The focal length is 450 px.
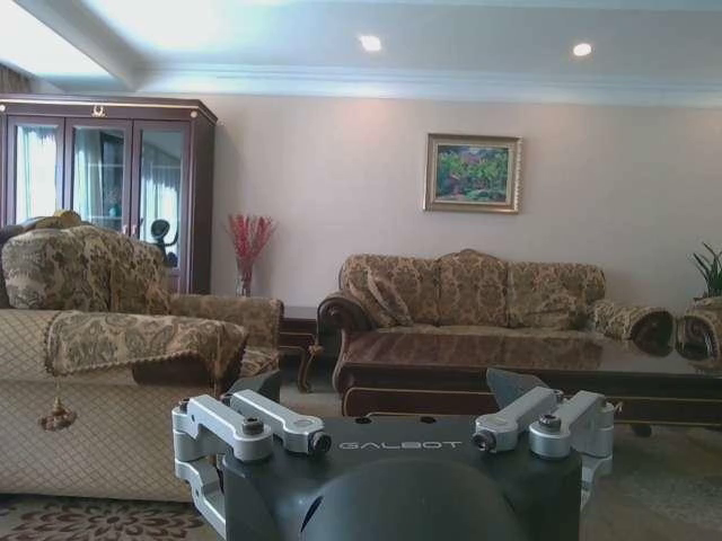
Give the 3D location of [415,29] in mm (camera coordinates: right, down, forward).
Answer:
(353, -1625, 2880)

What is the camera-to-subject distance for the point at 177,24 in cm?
291.1

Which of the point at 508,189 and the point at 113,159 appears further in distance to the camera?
the point at 508,189

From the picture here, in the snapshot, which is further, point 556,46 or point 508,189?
point 508,189

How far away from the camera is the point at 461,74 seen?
11.375 feet

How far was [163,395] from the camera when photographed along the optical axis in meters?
1.393

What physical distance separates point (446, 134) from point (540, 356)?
7.341 feet

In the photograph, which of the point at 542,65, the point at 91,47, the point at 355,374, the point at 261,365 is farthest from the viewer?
the point at 542,65

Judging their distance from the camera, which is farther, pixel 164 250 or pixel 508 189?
pixel 508 189

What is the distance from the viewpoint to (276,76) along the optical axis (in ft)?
11.447

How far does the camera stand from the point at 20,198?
319.6 centimetres

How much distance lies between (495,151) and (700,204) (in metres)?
1.692

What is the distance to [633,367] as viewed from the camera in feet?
5.381

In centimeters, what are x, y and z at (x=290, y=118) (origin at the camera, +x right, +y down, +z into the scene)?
(-56.5, -126.6, 351.7)

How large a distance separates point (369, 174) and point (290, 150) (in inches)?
25.76

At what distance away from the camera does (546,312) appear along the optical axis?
3066 mm

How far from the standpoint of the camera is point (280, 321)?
2219 millimetres

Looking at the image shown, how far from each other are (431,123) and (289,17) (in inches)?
51.72

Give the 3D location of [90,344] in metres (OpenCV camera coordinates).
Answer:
(-0.775, 0.189, 1.264)

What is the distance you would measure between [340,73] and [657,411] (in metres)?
3.078

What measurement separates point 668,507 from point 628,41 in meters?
2.836

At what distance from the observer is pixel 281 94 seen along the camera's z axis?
3.512 metres

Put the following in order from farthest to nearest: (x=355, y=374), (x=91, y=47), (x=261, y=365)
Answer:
(x=91, y=47) → (x=261, y=365) → (x=355, y=374)
